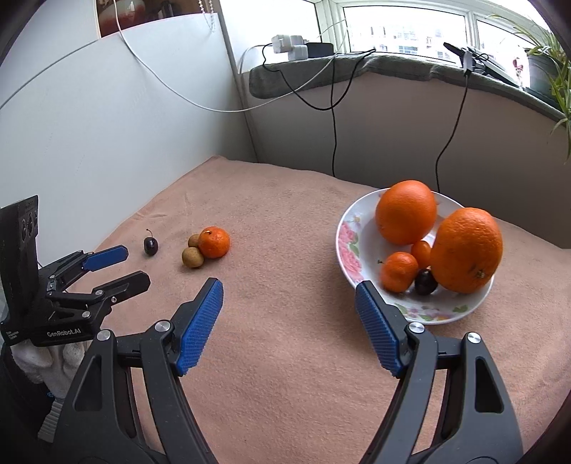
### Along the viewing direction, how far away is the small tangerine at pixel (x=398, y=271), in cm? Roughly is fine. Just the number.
17

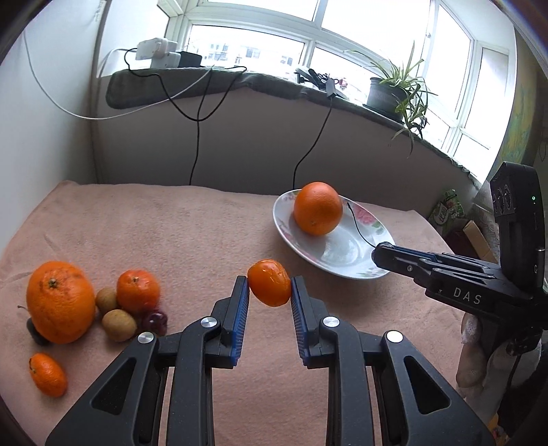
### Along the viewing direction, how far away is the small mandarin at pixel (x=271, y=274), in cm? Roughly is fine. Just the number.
11

